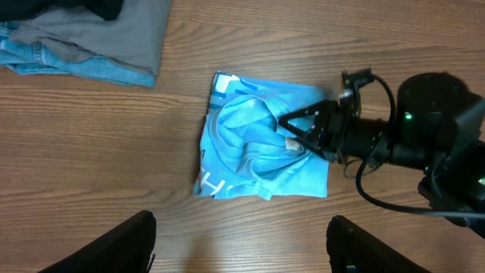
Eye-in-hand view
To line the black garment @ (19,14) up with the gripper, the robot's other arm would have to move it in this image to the right.
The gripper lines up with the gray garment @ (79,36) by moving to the left.
